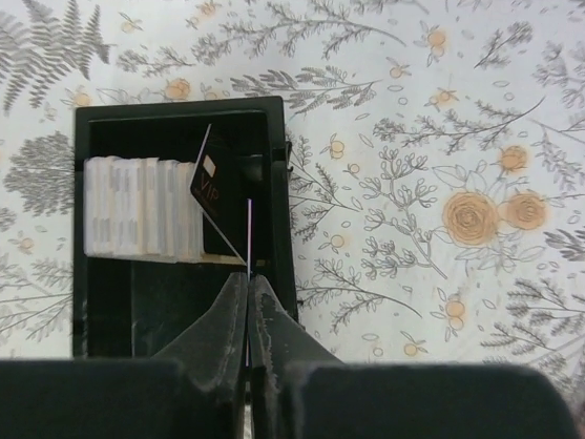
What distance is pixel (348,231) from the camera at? 33.0 centimetres
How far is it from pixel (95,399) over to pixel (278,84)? 33.3 centimetres
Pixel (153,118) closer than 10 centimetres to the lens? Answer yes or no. No
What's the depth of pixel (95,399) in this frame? 3.1 centimetres
